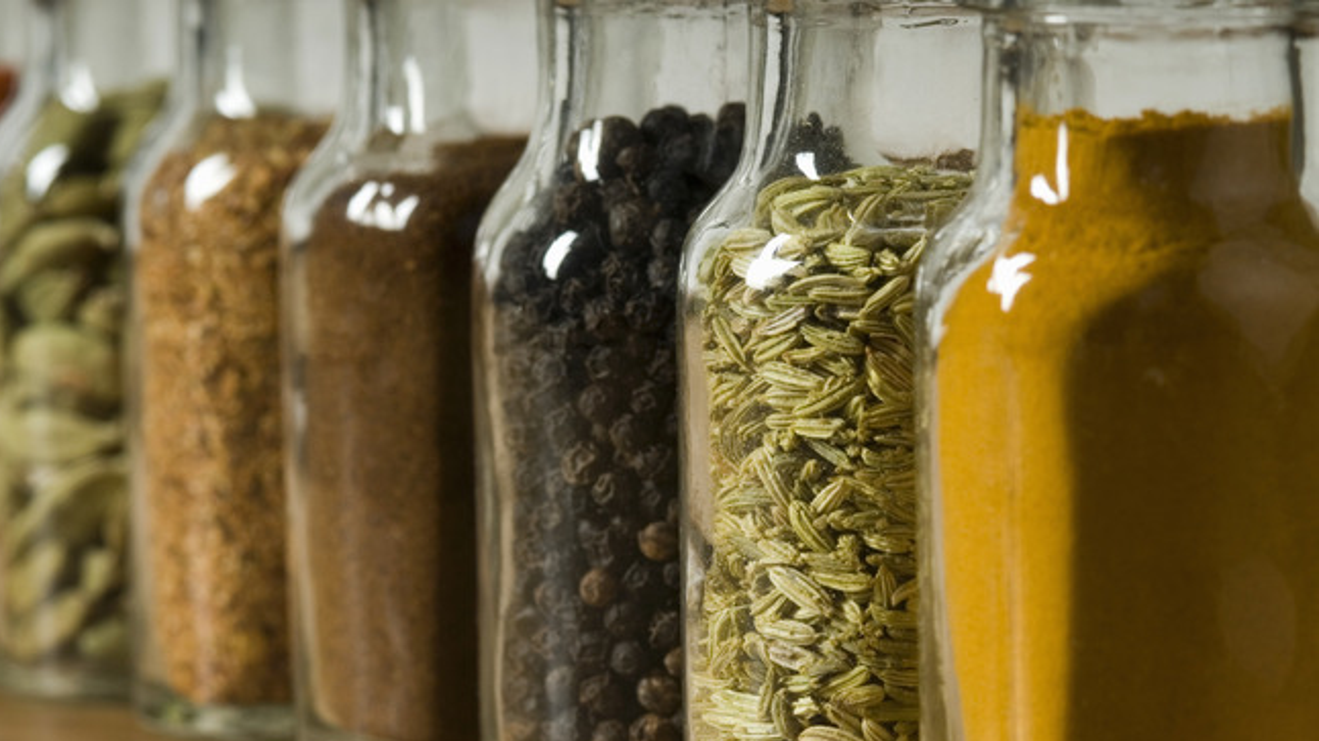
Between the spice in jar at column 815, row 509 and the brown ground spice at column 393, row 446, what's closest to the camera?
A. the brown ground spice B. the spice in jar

B

